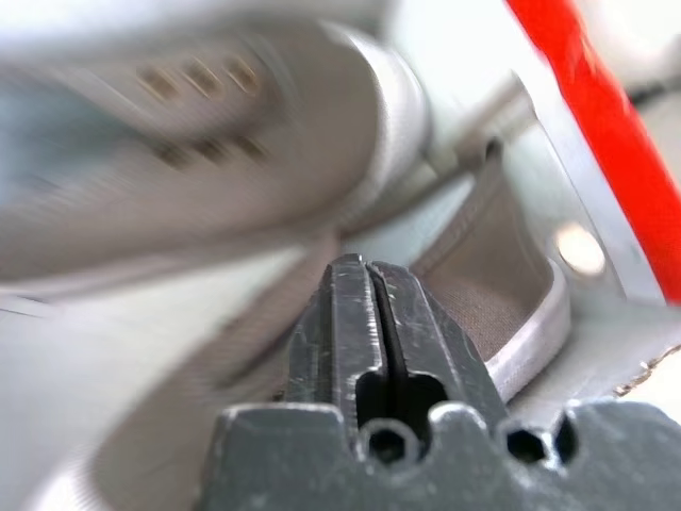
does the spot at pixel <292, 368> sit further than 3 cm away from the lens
yes

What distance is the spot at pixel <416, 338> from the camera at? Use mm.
about 67 mm

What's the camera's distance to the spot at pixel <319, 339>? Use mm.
about 67 mm

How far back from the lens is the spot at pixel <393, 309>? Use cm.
about 7.2 cm

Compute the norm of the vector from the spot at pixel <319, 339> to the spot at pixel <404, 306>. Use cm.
about 1.6 cm

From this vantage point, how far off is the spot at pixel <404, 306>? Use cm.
about 7.3 cm

